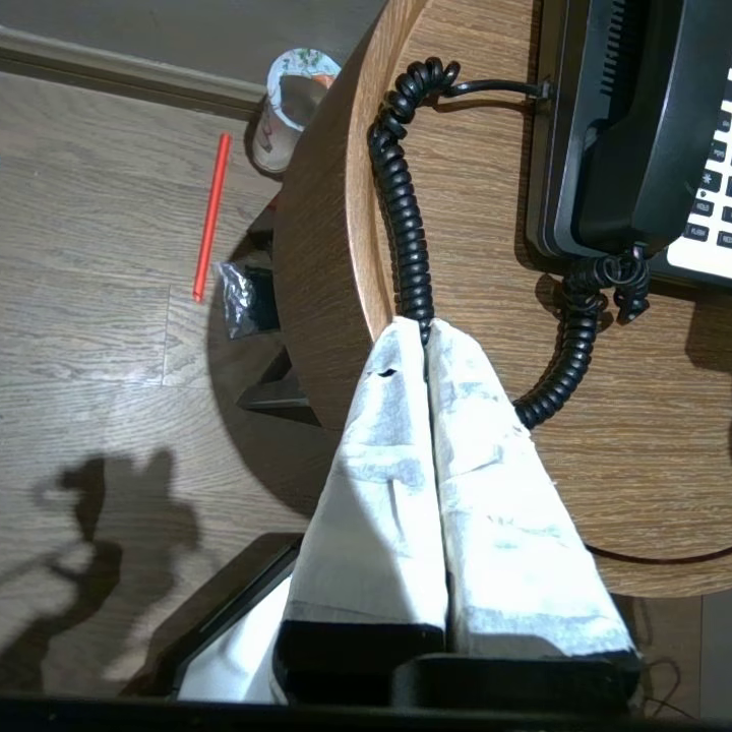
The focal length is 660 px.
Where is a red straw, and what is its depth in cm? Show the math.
Location: (225, 138)
Opposite edges: (196, 301), (226, 134)
Apparent size = √((226 − 196)² + (301 − 134)²) = 170 px
True size ≈ 24.0 cm
Depth = focal length × true size / apparent size = 660 × 24.0 / 170 = 93.2 cm
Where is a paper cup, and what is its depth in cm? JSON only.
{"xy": [302, 72], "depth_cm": 76.6}
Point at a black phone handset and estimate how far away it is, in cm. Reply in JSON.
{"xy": [659, 138], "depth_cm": 29.1}
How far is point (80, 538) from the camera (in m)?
0.829
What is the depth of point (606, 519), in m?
0.366
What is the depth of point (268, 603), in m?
0.643
